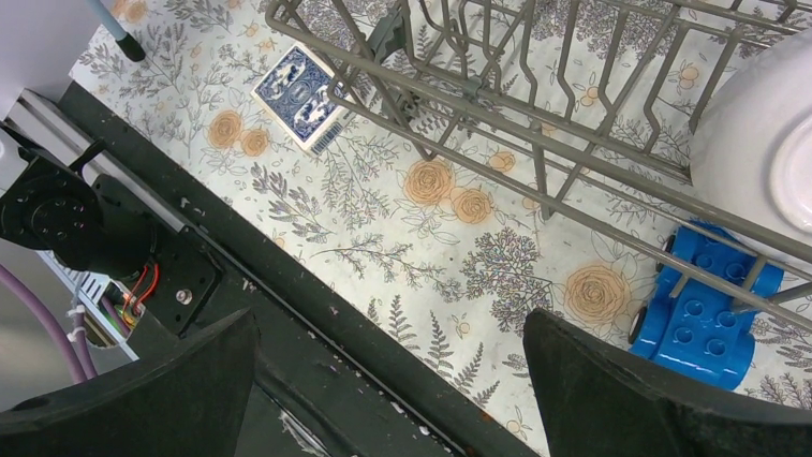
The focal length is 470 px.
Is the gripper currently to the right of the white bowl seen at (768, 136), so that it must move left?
no
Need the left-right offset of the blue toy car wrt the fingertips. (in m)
right by 0.162 m
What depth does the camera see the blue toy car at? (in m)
0.249 m
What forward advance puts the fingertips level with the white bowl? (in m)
0.080 m
